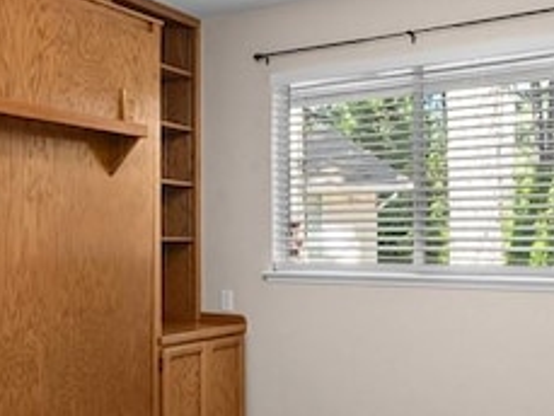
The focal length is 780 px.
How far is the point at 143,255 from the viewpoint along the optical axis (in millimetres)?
3525

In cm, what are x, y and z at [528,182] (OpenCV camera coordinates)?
(111, -11, 368)

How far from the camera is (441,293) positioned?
3.81m

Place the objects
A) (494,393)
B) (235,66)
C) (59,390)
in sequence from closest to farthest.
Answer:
(59,390)
(494,393)
(235,66)

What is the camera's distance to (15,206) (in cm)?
288

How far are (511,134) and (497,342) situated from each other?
37.4 inches

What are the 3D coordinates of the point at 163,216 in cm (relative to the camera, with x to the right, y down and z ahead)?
(-68, 5, 453)

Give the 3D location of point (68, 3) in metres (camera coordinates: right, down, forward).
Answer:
(-0.86, -0.83, 3.14)

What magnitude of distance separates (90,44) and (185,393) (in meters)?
1.72

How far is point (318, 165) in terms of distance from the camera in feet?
13.8

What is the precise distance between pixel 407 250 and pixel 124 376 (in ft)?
5.02

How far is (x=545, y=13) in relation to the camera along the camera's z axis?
11.9 ft

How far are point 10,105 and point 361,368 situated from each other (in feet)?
7.32

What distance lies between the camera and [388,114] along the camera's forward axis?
4030 mm

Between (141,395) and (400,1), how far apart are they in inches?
90.1

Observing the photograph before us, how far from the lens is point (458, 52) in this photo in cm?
382

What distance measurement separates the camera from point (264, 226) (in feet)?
14.1

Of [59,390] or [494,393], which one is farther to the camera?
[494,393]

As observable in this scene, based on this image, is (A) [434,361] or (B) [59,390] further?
(A) [434,361]

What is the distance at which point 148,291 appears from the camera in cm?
354

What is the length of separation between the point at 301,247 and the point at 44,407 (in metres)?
1.75

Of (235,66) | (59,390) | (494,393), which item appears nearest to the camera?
(59,390)
